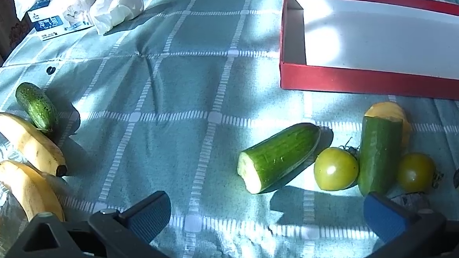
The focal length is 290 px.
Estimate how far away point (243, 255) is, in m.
0.20
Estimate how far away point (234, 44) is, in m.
0.35
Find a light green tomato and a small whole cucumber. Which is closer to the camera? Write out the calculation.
Light green tomato: pixel (336, 168), depth ≈ 21.3 cm
Small whole cucumber: pixel (37, 107), depth ≈ 26.0 cm
Compare the depths: 21.3 < 26.0
Answer: light green tomato
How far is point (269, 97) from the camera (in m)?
0.30
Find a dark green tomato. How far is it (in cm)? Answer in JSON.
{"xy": [417, 172], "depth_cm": 20.5}
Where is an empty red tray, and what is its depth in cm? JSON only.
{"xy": [399, 79], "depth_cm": 27.2}
